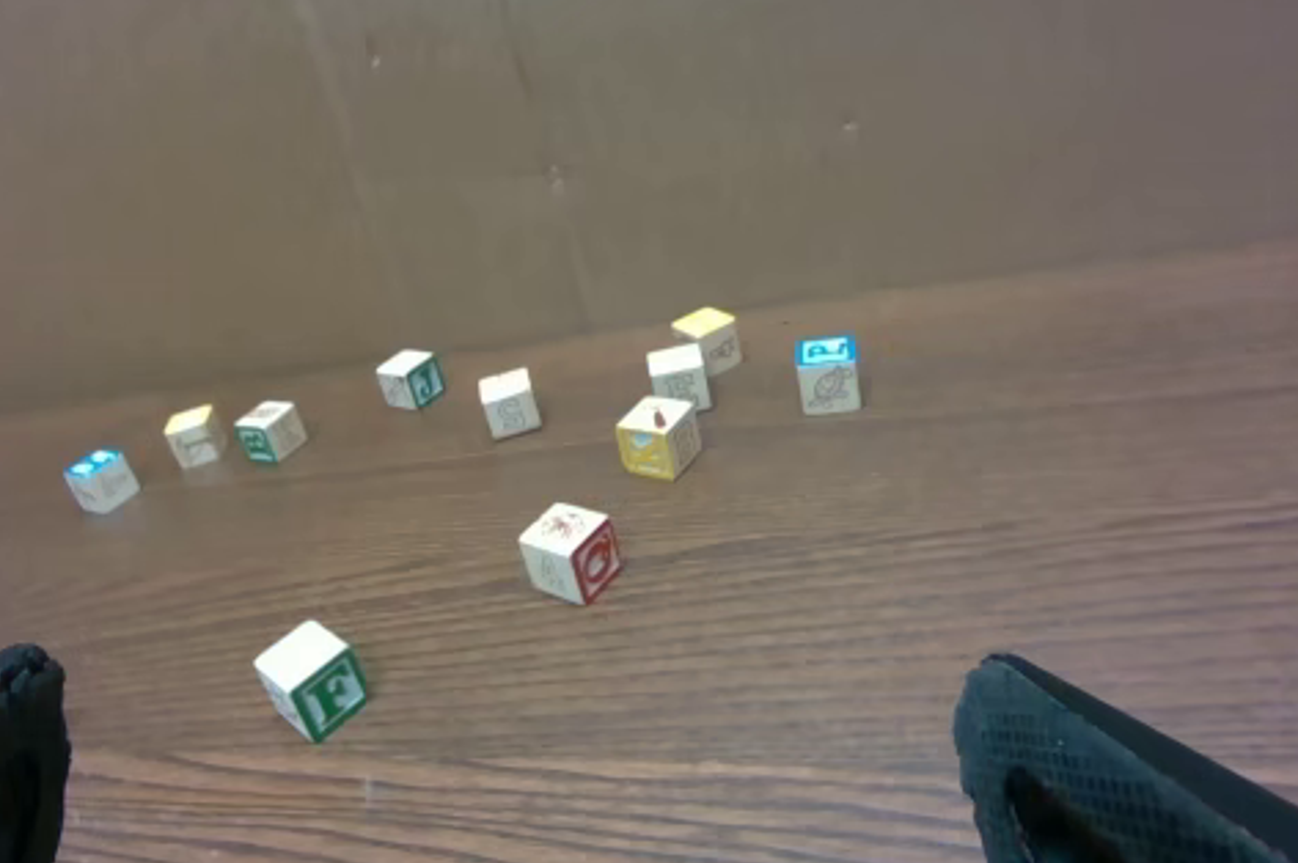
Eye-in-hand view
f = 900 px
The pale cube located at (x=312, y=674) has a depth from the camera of 0.348 m.
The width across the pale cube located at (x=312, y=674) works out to 0.035 m.
